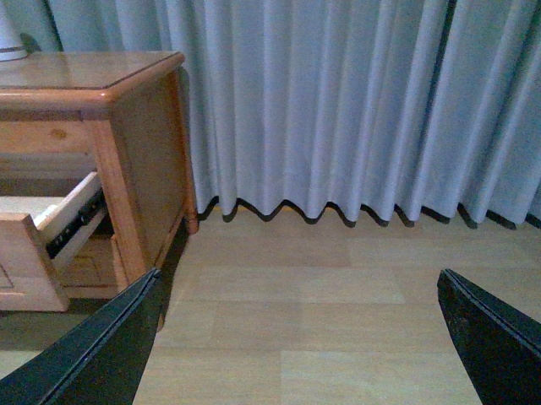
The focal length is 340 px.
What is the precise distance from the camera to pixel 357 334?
72.1cm

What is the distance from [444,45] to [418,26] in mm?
86

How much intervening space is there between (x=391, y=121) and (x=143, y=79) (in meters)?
0.652

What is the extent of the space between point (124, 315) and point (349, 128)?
90.5cm

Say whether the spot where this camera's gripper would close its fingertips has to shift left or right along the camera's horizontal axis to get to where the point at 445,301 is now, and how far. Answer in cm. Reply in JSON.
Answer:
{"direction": "right", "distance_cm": 4.3}

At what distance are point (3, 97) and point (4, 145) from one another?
0.079 metres

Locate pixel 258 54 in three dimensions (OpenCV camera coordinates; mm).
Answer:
(-31, -377, 830)

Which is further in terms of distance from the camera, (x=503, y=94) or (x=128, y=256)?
(x=503, y=94)

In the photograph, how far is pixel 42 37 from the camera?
80.7 centimetres

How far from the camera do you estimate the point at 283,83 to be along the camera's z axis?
84.9cm

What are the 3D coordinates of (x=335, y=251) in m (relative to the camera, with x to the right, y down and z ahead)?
(0.184, 0.128, 0.964)

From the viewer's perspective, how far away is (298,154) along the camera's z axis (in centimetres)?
96.4

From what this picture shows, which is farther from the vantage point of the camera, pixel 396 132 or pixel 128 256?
pixel 396 132

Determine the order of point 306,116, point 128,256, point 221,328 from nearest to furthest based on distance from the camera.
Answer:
1. point 128,256
2. point 221,328
3. point 306,116

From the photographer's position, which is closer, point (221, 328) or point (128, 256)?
point (128, 256)

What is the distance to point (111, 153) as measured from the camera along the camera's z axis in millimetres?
500

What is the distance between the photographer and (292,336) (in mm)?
718

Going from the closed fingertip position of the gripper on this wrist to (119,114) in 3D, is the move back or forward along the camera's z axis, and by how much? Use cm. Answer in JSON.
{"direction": "forward", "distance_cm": 40.3}

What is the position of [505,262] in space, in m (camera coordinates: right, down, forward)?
(0.656, 0.158, 0.934)

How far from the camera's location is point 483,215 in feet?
3.372

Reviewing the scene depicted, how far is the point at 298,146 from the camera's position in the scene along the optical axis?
951 mm

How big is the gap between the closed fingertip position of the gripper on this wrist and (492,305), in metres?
0.050

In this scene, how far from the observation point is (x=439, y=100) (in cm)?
83.6

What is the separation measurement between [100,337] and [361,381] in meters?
0.669

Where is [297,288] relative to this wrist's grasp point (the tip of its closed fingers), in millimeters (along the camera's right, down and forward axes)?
(60, 182, 741)

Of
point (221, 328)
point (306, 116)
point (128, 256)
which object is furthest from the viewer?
point (306, 116)

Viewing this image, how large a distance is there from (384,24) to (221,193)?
609mm
